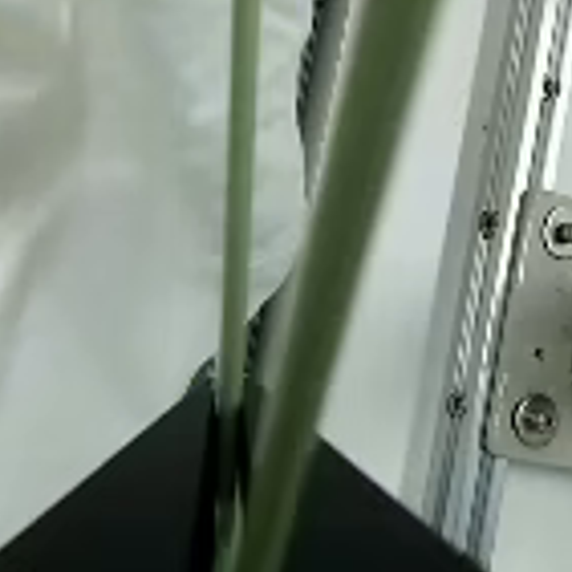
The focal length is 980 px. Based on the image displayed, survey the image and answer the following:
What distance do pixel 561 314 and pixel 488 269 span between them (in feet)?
0.105

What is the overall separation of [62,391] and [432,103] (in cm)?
17.7

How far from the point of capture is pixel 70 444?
29.2 cm

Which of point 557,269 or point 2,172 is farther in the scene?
point 557,269

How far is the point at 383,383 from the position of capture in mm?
360

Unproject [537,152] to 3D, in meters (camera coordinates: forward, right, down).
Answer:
(0.384, 0.096, -0.052)

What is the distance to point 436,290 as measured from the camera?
37.1 centimetres

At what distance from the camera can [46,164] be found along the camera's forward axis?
0.954 feet

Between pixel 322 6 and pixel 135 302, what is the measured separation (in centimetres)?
13.2

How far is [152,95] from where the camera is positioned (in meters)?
0.308

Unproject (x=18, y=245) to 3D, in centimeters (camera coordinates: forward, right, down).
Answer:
(28.3, -7.9, -1.2)

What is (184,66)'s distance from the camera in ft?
1.026

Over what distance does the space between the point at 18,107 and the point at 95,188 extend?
0.034 meters

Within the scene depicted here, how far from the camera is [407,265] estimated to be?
0.365 meters

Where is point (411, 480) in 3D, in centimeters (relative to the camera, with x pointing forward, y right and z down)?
(36.6, 4.6, 7.2)

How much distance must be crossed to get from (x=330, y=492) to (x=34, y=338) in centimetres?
21.8

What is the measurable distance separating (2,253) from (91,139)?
0.047 m

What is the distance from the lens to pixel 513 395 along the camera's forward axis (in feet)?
1.205

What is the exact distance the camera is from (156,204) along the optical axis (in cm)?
30.9
